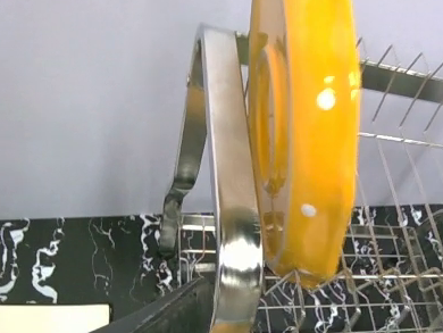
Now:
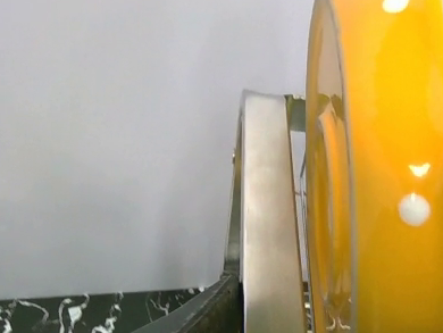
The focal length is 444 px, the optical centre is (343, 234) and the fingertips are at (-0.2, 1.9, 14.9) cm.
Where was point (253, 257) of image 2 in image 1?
[219, 142]
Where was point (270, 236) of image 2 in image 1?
[230, 130]
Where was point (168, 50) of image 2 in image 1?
out of view
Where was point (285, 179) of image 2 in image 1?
[239, 92]
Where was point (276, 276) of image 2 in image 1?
[236, 154]
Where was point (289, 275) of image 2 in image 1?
[244, 155]
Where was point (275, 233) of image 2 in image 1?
[233, 128]
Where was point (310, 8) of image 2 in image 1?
out of view
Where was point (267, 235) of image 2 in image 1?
[227, 130]
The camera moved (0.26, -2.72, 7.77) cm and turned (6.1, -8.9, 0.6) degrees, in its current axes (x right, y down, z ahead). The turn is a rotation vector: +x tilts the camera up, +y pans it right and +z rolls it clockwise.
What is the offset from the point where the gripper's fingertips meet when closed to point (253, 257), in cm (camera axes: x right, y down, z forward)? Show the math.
Same point in image 1: (219, 142)
Lens distortion: small
With the camera's turn undone = (219, 142) rotated by (-6.1, 8.9, -0.6) degrees = (292, 193)
Disparity in y = 193 - 257 = -64 px
Pixels from centre = 193 - 234 = -41 px
Depth = (focal length · move down - pixels from centre · move ahead) / disparity = (444 · (-2.72) - (-41) · 7.77) / (-64) = (-1207.68 - (-318.57)) / (-64) = -889.11 / (-64) = 13.9 cm
Right of the camera = (x - centre x) · depth / focal length = (253 - 343) · 13.9 / 444 = -2.8 cm
Down from the camera = (y - centre y) · depth / focal length = (257 - 234) · 13.9 / 444 = 0.7 cm
Offset = (right, down, depth) - fingertips = (-2.8, 0.7, 13.9) - (-0.2, 1.9, 14.9) = (-2.6, -1.2, -1.0) cm
Would closing now pinch that exact spot? maybe
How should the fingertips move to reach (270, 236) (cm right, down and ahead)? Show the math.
Same point in image 1: (230, 130)
Lens distortion: small
With the camera's turn undone = (230, 130) rotated by (-6.1, 8.9, -0.6) degrees = (302, 182)
Disparity in y = 182 - 236 = -54 px
Pixels from centre = 182 - 234 = -52 px
Depth = (focal length · move down - pixels from centre · move ahead) / disparity = (444 · (-2.72) - (-52) · 7.77) / (-54) = (-1207.68 - (-404.04)) / (-54) = -803.64 / (-54) = 14.9 cm
Right of the camera = (x - centre x) · depth / focal length = (270 - 343) · 14.9 / 444 = -2.4 cm
Down from the camera = (y - centre y) · depth / focal length = (236 - 234) · 14.9 / 444 = 0.1 cm
Offset = (right, down, depth) - fingertips = (-2.4, 0.1, 14.9) - (-0.2, 1.9, 14.9) = (-2.2, -1.8, 0.0) cm
Would closing now pinch that exact spot? maybe
